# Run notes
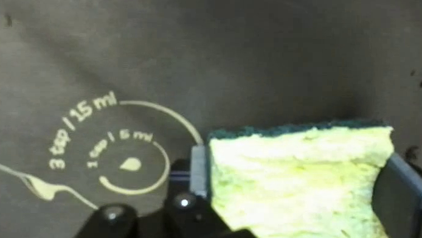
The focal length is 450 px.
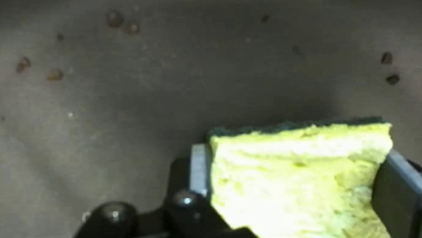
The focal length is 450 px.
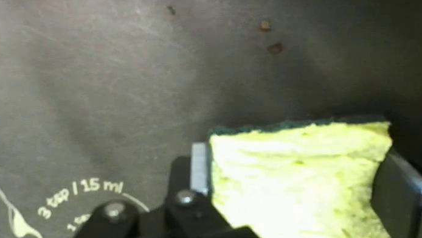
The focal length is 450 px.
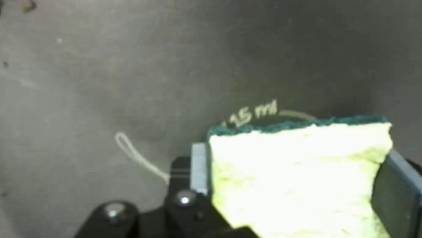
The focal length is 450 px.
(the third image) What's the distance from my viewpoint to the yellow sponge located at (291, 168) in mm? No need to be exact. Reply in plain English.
I'd estimate 156 millimeters.

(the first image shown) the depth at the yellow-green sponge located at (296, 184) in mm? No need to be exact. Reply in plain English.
Approximately 155 millimeters.

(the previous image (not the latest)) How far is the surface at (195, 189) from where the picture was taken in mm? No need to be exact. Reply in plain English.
Estimated at 133 millimeters.

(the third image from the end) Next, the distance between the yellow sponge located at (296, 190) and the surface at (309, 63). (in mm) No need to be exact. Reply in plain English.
About 46 millimeters.

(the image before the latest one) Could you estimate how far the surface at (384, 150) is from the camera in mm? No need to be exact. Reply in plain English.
That's 155 millimeters.

